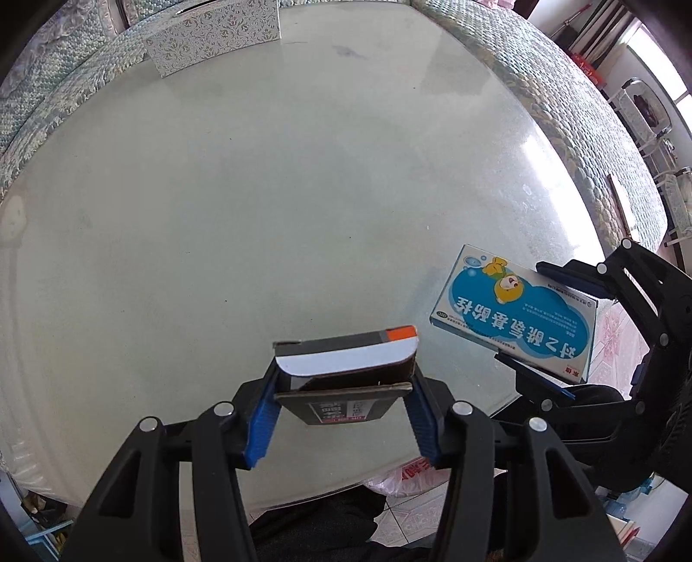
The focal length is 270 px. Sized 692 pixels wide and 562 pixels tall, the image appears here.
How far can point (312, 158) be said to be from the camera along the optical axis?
0.213 m

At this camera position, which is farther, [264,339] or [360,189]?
[360,189]

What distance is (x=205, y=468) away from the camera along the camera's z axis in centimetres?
4.9

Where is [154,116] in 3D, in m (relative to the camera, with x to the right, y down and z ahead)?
(-0.234, -0.218, 0.212)

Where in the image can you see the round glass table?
[259,194]

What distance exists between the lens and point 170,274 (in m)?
0.190

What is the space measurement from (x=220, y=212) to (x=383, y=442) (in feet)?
0.761

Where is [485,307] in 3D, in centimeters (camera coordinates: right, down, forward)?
(8.8, 1.0, 14.6)

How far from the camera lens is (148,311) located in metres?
0.184

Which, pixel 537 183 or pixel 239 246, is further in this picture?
pixel 537 183

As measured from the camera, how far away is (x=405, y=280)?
0.204 m

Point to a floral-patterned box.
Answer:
[212, 34]

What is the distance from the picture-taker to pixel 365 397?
9.0 cm

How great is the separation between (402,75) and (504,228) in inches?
8.76

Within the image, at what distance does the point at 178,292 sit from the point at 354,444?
18.8 centimetres

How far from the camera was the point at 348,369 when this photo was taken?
7.8cm

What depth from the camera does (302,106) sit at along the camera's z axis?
22.2 centimetres

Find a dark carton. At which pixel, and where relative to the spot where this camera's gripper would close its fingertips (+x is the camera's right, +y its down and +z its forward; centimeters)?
(346, 368), offset (0.1, -1.1, -5.2)

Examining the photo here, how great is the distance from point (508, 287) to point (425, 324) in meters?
0.074

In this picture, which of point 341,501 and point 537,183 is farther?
point 341,501
